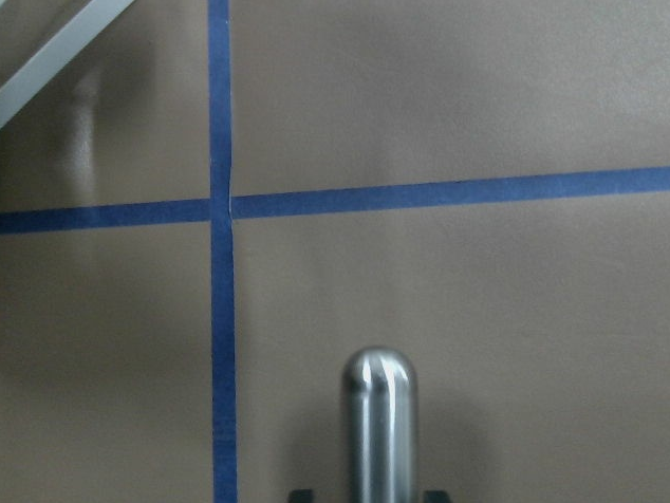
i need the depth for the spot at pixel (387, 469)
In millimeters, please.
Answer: 174 millimeters
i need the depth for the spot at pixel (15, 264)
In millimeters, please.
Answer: 214 millimeters
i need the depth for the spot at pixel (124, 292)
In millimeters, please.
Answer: 207 millimeters
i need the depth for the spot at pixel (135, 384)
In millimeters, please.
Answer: 201 millimeters
